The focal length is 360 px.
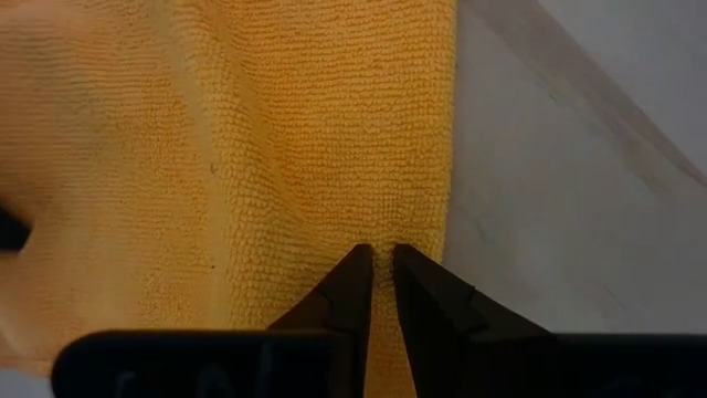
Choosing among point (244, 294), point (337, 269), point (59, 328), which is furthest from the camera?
point (59, 328)

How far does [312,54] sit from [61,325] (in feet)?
0.422

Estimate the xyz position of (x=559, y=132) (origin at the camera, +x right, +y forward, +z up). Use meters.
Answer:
(0.055, 0.095, 0.019)

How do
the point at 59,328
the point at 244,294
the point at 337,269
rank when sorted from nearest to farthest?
the point at 337,269
the point at 244,294
the point at 59,328

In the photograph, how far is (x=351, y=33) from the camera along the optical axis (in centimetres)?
10.3

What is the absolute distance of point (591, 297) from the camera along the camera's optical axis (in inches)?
3.73

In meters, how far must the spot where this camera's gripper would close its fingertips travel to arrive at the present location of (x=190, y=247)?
0.064

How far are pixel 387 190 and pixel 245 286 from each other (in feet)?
0.165

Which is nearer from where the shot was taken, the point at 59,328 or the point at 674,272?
the point at 674,272

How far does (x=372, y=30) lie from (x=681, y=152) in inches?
3.40

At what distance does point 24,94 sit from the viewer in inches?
4.83

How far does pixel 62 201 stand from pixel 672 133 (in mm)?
188

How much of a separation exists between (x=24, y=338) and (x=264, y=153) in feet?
0.377

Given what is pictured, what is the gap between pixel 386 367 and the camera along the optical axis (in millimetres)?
104

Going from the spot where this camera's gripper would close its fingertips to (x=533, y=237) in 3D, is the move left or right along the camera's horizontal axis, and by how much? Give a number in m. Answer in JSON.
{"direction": "right", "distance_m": 0.038}

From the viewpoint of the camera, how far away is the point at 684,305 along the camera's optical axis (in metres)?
0.090

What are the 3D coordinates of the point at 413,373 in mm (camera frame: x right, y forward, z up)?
(14, 87, -42)

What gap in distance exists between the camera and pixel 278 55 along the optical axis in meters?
0.107

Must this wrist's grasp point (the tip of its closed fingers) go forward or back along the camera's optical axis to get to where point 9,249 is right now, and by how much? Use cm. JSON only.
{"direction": "forward", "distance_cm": 2.0}

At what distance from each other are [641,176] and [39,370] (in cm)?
20.6

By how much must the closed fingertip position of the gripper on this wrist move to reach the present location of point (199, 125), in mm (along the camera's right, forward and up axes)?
(-59, 1, 43)

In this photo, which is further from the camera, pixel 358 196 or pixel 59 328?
pixel 59 328

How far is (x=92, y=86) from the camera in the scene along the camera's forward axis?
0.389ft

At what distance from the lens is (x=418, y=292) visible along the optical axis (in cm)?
8.0

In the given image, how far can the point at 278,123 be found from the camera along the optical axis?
10.8 centimetres

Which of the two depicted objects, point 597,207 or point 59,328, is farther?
point 59,328

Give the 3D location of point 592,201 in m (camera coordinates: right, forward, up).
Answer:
(0.063, 0.094, 0.000)
